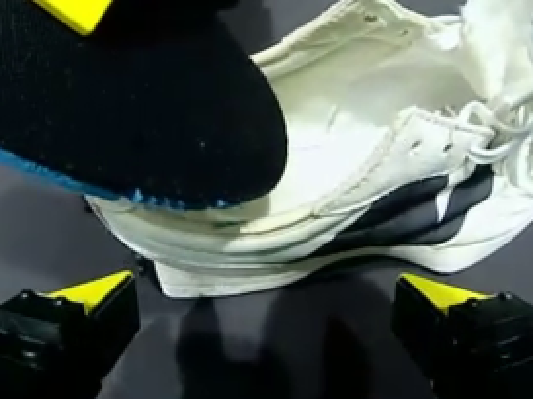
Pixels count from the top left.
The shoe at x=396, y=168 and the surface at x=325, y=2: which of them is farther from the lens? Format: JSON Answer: {"answer": "surface at x=325, y=2"}
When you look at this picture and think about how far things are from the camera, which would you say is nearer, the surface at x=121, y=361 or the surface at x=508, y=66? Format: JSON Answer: {"answer": "surface at x=508, y=66"}
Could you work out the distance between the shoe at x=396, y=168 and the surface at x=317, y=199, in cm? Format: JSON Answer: {"answer_cm": 2.7}
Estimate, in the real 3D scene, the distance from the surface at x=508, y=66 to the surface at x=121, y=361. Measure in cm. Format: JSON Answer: {"answer_cm": 24.3}
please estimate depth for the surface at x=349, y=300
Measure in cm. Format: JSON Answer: {"answer_cm": 18.5}
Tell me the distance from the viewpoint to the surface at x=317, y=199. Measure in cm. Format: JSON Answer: {"answer_cm": 11.3}
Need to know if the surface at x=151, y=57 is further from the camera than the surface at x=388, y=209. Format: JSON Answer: {"answer": false}
